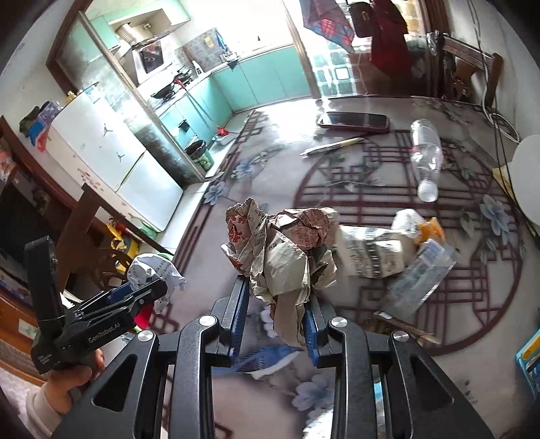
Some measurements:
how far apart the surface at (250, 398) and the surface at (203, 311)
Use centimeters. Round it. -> Around 16 centimeters, point to point.
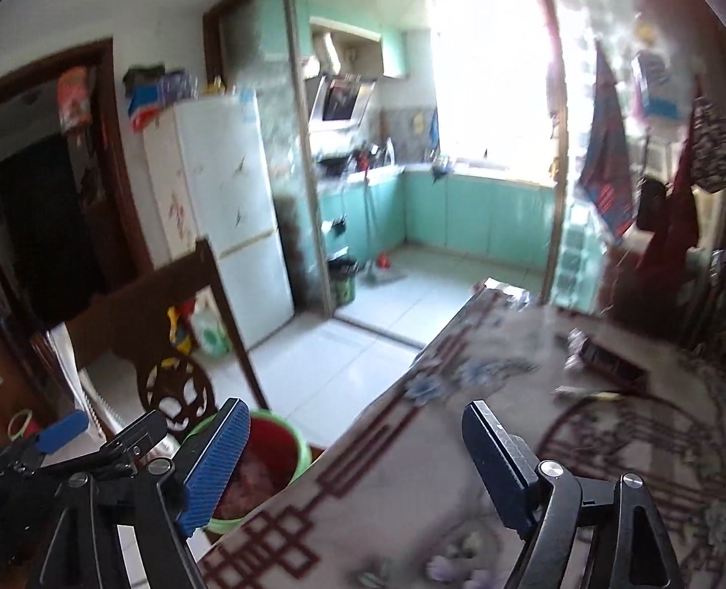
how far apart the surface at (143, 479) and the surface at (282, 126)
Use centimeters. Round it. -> Around 189 centimeters, point to point.
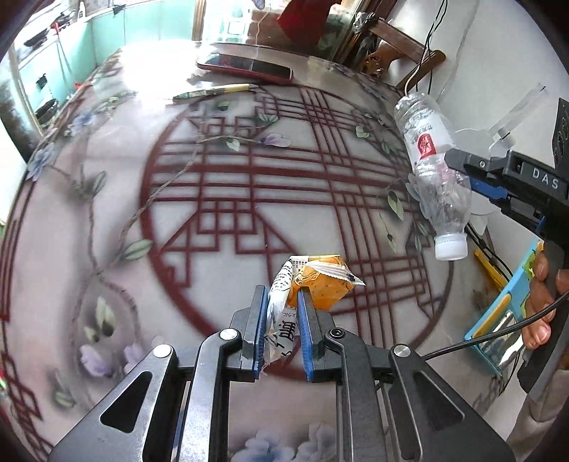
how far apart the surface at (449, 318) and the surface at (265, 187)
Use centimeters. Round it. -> Around 29 centimeters, point to point.
